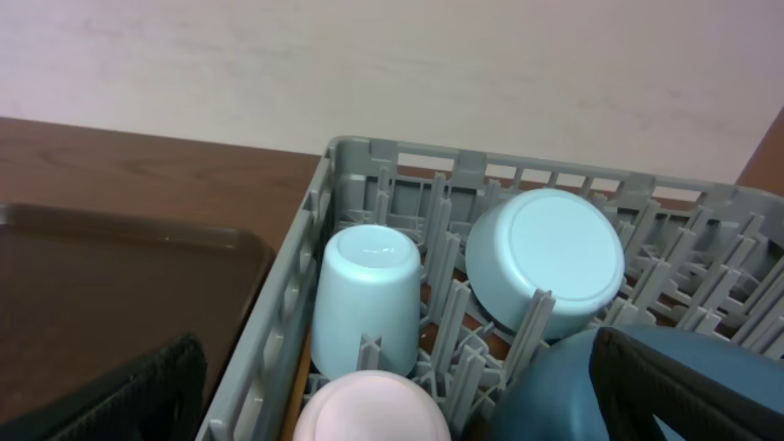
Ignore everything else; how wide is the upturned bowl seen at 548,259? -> Roughly 11.3 cm.
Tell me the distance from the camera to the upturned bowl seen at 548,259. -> Roughly 27.8 cm.
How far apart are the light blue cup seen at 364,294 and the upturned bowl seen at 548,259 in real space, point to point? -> Roughly 14.0 cm.
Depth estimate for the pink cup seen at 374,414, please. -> Roughly 14.6 cm.
